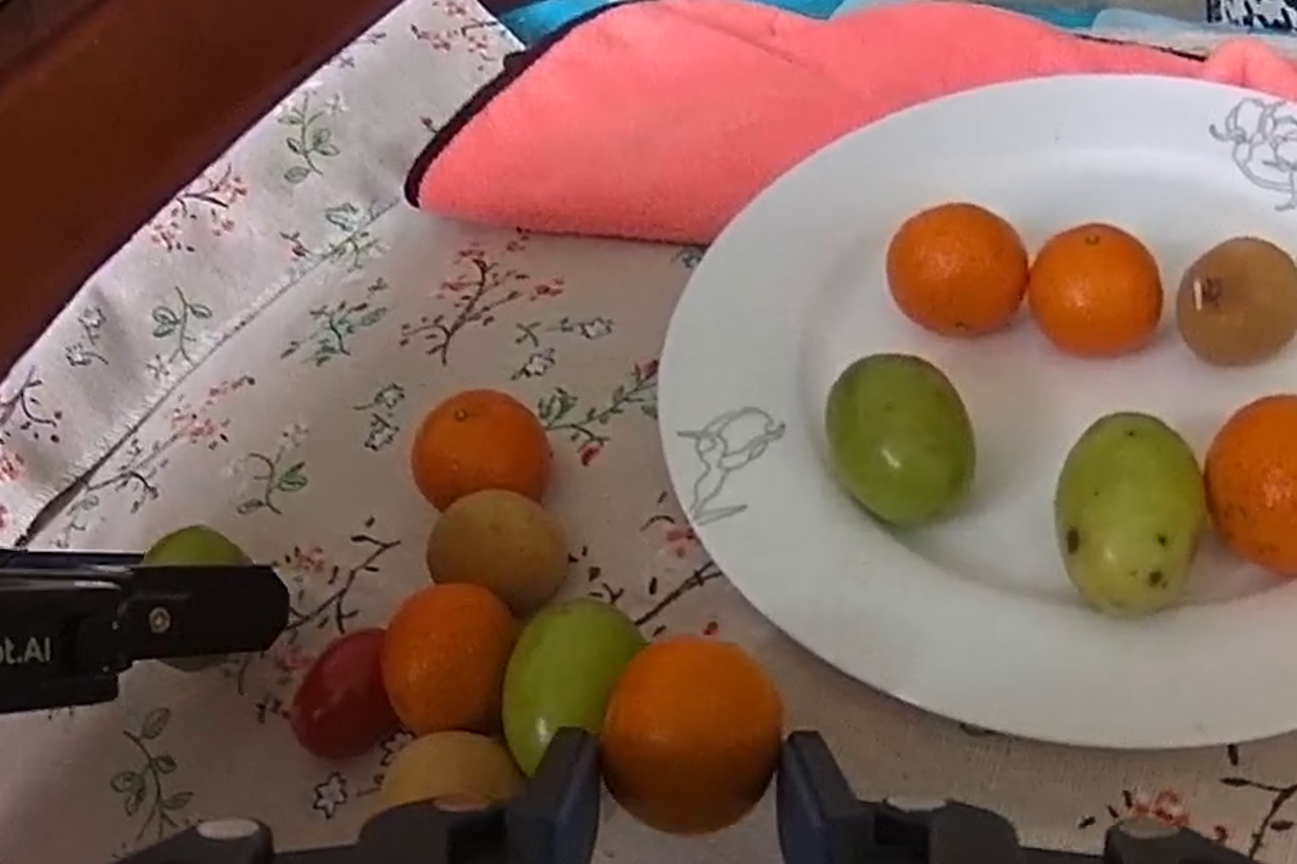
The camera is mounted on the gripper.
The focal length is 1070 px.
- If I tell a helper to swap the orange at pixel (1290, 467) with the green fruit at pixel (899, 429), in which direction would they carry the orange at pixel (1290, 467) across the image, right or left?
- left
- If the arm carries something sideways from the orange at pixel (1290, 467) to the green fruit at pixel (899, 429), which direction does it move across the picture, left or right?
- left
